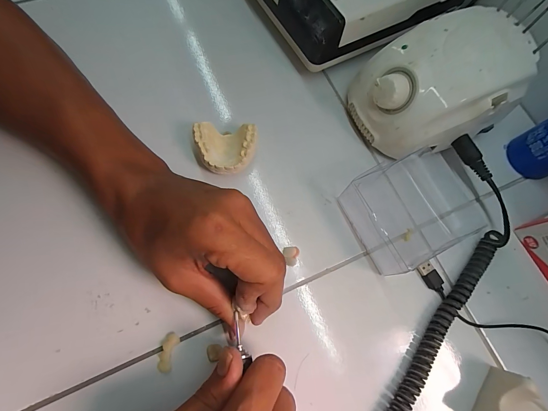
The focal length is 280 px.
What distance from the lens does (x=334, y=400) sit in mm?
218

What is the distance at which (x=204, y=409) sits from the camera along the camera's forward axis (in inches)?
6.50

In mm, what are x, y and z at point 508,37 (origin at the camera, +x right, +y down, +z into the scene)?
(198, -142, 236)

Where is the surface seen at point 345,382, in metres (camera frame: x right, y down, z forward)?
(0.057, 0.141, 0.222)

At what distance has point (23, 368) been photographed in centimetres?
21.1

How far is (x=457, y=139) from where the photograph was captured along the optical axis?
0.875ft

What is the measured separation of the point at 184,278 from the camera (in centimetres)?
19.1

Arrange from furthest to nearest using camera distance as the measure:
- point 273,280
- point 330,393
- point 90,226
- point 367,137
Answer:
point 367,137 > point 90,226 > point 330,393 > point 273,280

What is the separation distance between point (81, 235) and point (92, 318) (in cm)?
7.3

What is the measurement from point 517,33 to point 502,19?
1.8 centimetres

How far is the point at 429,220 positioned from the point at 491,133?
126 mm

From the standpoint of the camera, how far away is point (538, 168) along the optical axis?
10.97 inches

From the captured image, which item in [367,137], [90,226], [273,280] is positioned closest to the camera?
[273,280]

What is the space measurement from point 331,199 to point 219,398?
18.1 centimetres

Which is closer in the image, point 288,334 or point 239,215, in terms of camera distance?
point 239,215

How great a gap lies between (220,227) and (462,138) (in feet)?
0.81

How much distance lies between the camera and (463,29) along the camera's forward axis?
0.23 meters

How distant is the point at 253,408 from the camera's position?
157 millimetres

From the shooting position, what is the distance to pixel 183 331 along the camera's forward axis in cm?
22.4

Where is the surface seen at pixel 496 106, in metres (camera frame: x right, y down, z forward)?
(0.193, -0.086, 0.242)

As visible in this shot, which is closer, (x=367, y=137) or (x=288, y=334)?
(x=288, y=334)

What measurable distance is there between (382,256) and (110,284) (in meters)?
0.24
